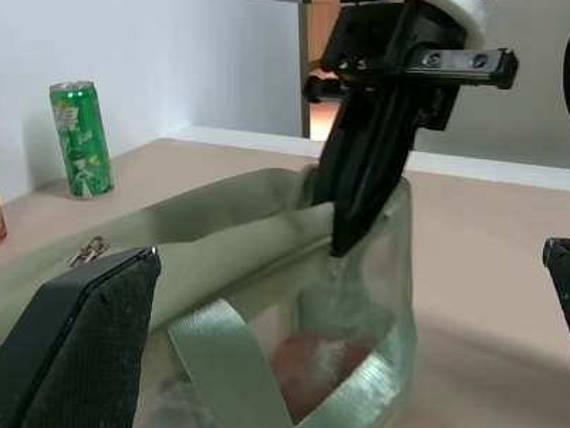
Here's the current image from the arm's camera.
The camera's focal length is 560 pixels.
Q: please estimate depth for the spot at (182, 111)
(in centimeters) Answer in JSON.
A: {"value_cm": 102.9}
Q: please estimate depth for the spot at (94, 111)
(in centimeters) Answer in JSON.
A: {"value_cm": 72.4}
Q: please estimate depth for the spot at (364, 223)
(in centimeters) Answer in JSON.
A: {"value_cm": 24.2}
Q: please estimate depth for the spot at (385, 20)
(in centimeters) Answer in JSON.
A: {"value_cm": 23.5}
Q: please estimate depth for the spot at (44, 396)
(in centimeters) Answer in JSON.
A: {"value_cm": 6.1}
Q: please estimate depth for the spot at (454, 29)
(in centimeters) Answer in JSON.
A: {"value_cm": 23.7}
